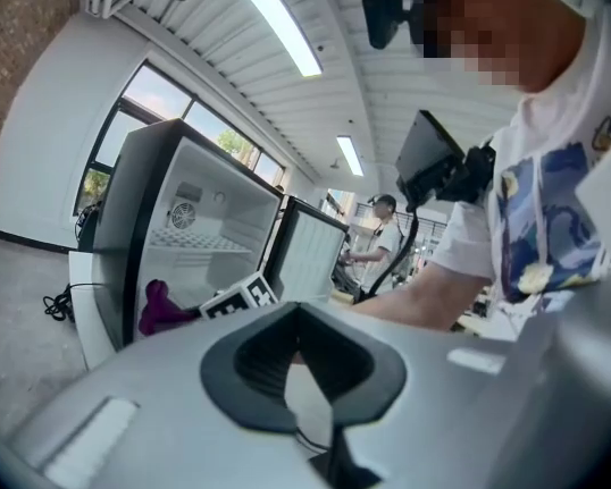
Could you estimate how far the surface at column 276, row 179 is from the camera? In m, please.
3.76
How much farther into the scene does the surface at column 299, row 159 lie than the surface at column 270, row 138? In m, please.
0.83
I want to know how far the surface at column 315, row 135 is from the camera. In m, please.
2.61
Check whether the distance from the camera to the surface at column 281, row 264 is below 0.3 m. (Y/N)
N
Seen from the camera, which is farther off, the surface at column 346, row 361 or the surface at column 267, row 192?
surface at column 267, row 192
Between the surface at column 315, row 135 and the surface at column 281, row 264, what's the distance? In m, please.
2.86
